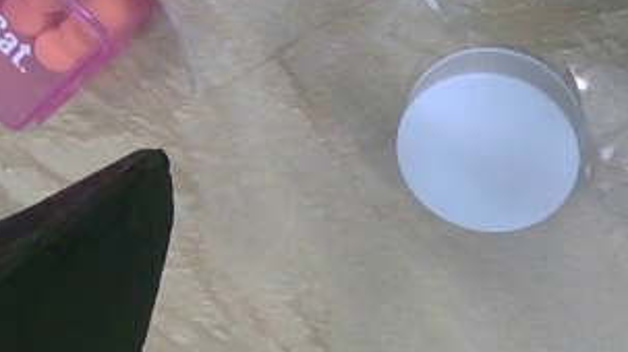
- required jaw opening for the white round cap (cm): 3.8
